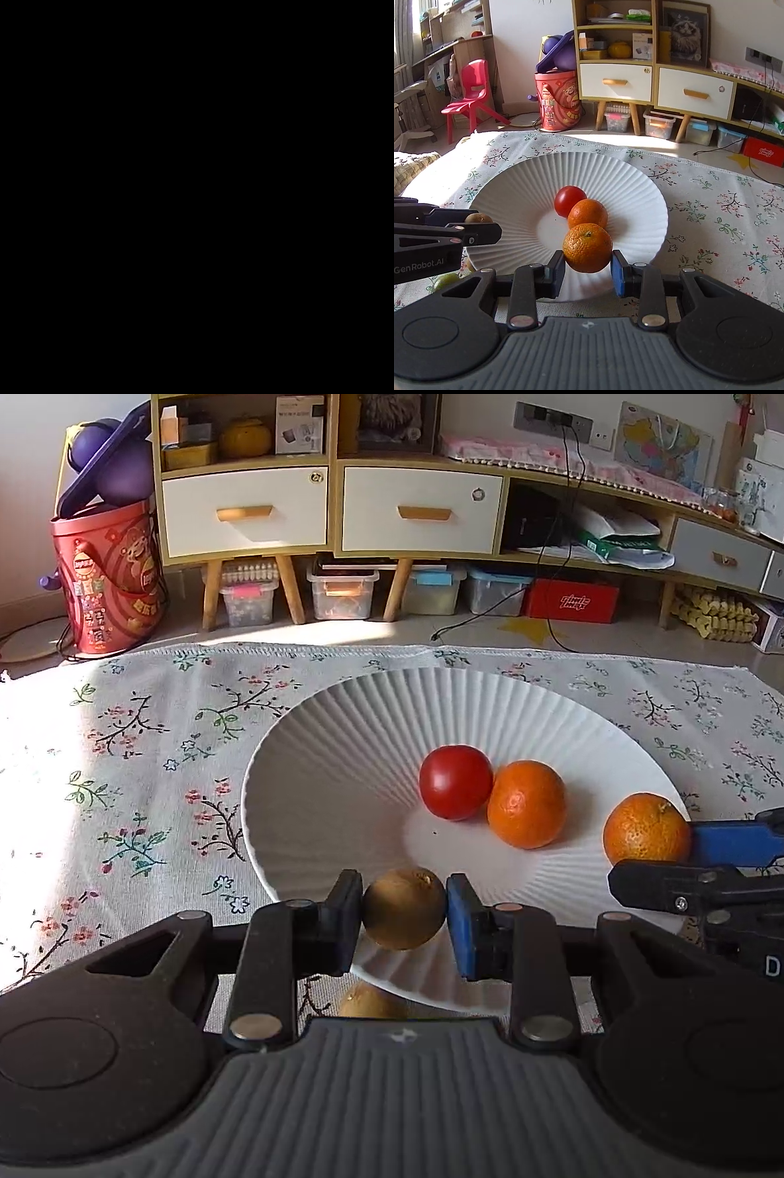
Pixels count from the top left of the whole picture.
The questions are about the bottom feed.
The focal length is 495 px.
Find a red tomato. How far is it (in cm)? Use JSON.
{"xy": [456, 781], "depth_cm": 23.5}
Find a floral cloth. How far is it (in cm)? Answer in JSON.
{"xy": [87, 781], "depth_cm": 24.7}
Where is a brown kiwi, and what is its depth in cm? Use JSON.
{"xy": [405, 908], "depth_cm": 13.6}
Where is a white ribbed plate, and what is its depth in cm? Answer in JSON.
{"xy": [352, 728], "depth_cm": 26.0}
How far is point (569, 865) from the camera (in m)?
0.225
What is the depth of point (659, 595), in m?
1.356
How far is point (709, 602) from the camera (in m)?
1.306
